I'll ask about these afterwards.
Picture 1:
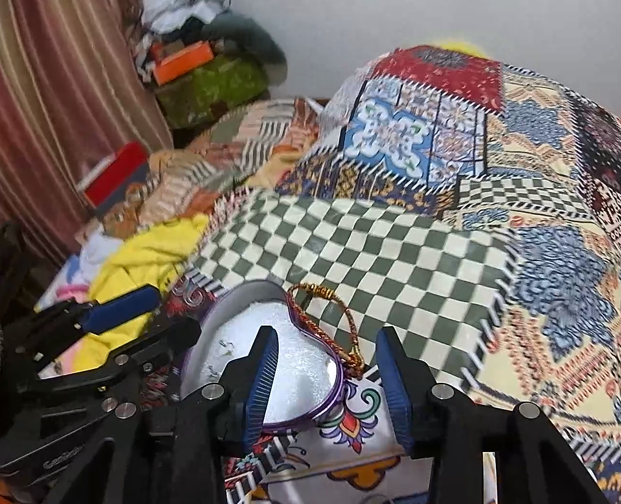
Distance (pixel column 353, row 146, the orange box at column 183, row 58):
113.8 cm.
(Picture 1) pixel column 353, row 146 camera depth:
38.8 cm.
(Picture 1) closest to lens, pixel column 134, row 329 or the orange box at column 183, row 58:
Pixel column 134, row 329.
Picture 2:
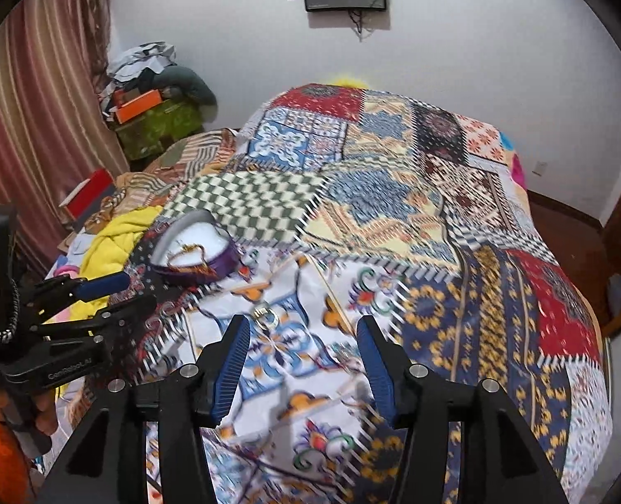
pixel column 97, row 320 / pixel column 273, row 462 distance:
16.2 cm.
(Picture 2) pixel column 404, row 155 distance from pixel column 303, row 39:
106.7 cm.
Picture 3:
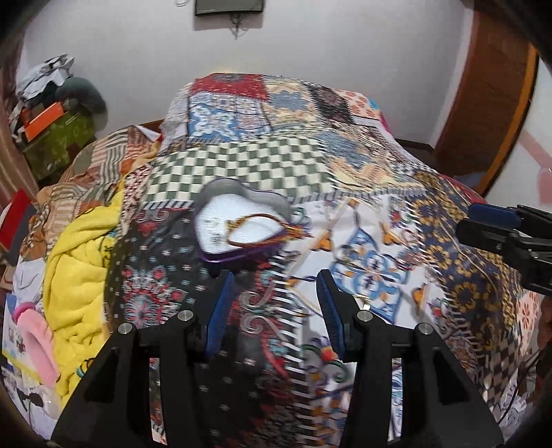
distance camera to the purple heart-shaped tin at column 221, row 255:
16.7 cm.
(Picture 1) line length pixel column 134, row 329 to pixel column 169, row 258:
10.7 cm.
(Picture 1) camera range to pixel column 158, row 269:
36.2 cm.
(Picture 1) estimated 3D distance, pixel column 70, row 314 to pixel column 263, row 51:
150.6 cm.
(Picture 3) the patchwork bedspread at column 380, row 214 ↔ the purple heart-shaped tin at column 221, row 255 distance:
18.8 cm.
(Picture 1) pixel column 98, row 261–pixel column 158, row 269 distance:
37.1 cm.
